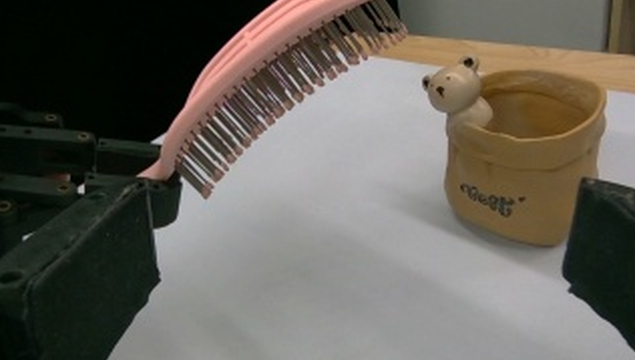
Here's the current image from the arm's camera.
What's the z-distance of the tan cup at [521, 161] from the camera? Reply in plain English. Roughly 0.213 metres.
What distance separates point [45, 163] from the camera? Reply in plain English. The camera is 0.204 metres from point [45, 163].
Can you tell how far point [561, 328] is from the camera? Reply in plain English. The camera is 0.210 metres from point [561, 328].
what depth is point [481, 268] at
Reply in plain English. Around 0.249 metres.
